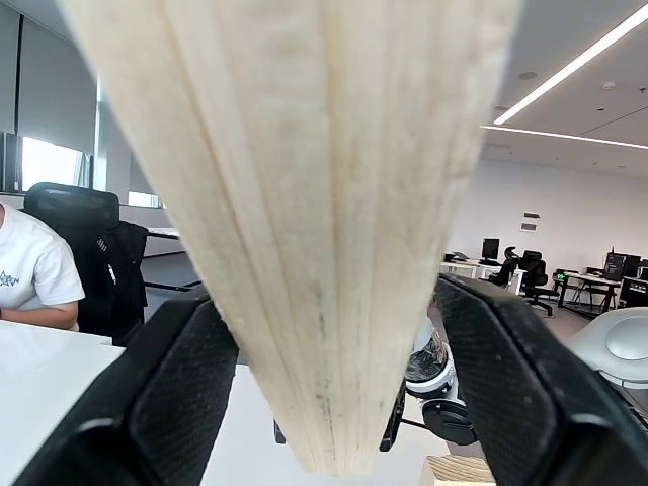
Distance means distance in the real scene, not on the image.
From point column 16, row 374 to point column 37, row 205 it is 858mm.
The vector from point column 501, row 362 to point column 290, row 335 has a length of 43mm.
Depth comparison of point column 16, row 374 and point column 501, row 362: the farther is point column 16, row 374.
